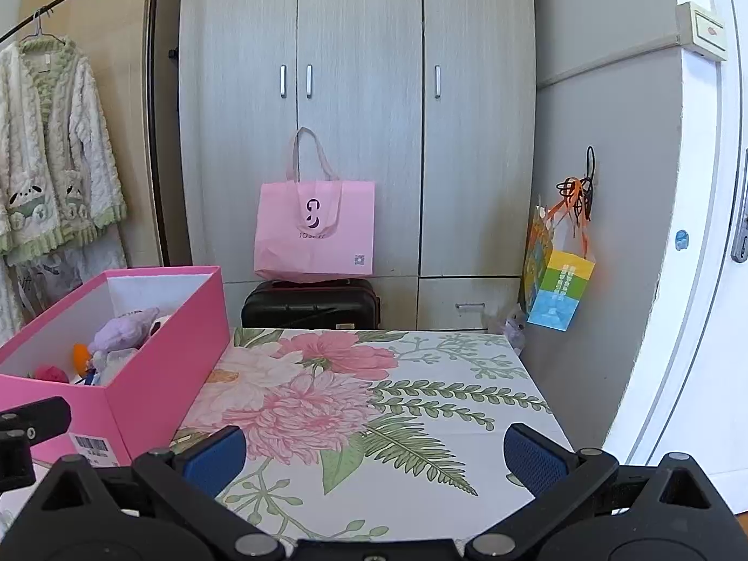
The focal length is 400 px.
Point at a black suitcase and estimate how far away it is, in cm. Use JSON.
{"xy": [345, 304], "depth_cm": 101.7}
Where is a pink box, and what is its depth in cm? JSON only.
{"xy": [138, 412], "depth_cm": 30.3}
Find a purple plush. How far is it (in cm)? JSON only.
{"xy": [123, 331], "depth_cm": 36.3}
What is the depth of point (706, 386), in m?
0.632
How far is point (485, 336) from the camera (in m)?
0.582
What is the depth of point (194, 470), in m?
0.091
